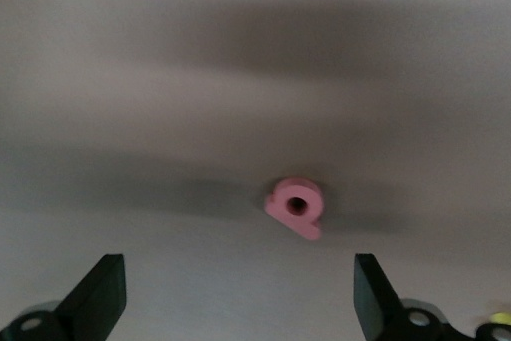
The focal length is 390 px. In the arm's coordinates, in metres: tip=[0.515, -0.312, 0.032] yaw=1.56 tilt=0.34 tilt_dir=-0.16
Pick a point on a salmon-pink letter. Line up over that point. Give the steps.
Salmon-pink letter: at (295, 208)
Going straight down, the gripper lands at: (248, 205)
Gap right in the image ≈ 0.024 m
Gap up in the image ≈ 0.001 m
Image right, in the arm's axes = (cos(yaw), sin(yaw)) = (cos(1.56), sin(1.56)) = (0.011, 1.000)
Image up, in the arm's axes = (-sin(yaw), cos(yaw)) = (-1.000, 0.011)
Move = gap right · image right + gap up · image up = 0.024 · (0.011, 1.000) + 0.001 · (-1.000, 0.011) = (-0.001, 0.024) m
New position = tip + move = (0.515, -0.312) + (-0.001, 0.024) = (0.514, -0.288) m
Length of the move = √((-0.001)² + 0.024²) = 0.024 m
Lined up before the move (within 0.02 m)? 0.024 ≥ 0.02, so no
